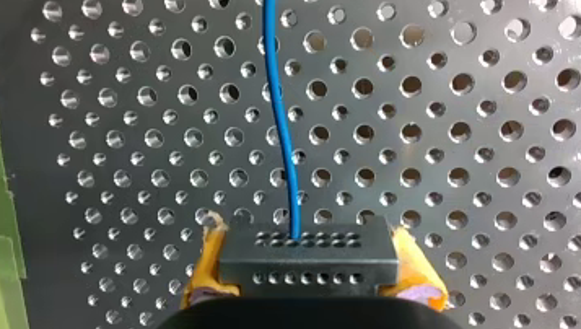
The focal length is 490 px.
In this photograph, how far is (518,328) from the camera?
22.7 cm

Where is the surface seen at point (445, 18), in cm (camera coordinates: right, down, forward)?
(6.2, -5.8, 19.7)

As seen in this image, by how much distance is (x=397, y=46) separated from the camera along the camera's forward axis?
203 millimetres

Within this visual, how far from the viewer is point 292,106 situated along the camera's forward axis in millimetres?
219

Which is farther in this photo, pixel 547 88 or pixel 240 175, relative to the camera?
pixel 240 175

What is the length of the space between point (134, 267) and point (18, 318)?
0.282 ft

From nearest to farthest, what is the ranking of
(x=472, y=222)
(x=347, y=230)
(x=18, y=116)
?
(x=347, y=230) < (x=472, y=222) < (x=18, y=116)

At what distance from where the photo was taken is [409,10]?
0.199 meters

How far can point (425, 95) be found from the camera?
0.206 m

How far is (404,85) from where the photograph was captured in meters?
0.210

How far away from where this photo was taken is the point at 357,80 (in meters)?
0.210

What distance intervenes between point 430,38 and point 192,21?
101 millimetres

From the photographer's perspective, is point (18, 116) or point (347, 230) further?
point (18, 116)

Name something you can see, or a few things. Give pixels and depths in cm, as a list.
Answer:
- dark connector (308, 258): 11.0 cm

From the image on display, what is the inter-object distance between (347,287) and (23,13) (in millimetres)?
207

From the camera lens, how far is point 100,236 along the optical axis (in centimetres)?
25.8

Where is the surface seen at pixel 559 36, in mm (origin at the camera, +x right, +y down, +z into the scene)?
(104, -50, 191)

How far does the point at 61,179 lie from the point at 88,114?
0.040 metres
